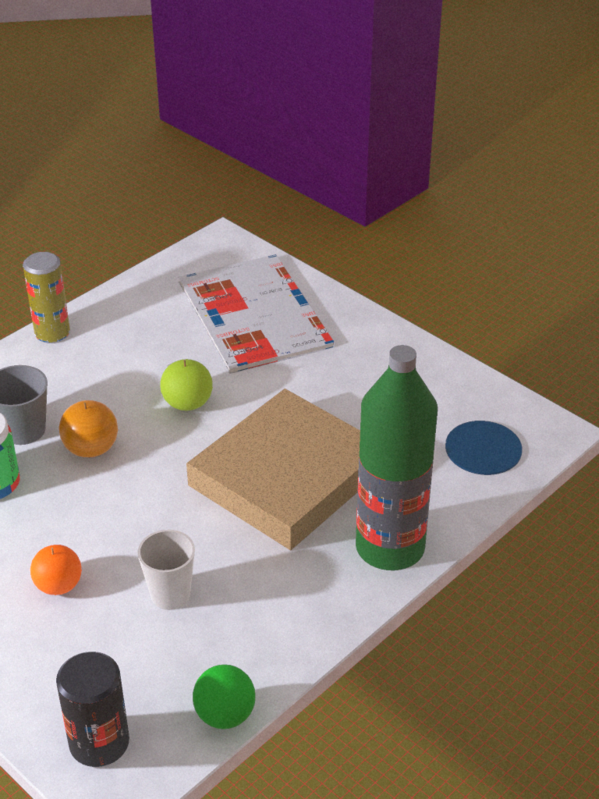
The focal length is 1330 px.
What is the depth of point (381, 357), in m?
1.960
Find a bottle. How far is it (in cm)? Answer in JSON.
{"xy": [395, 465], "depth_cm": 153.0}
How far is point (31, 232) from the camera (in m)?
3.362
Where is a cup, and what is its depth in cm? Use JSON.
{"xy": [167, 558], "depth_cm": 161.3}
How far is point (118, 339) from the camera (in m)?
1.994
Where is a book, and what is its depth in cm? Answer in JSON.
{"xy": [255, 314], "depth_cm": 202.3}
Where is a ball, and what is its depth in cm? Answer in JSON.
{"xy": [224, 696], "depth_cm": 143.2}
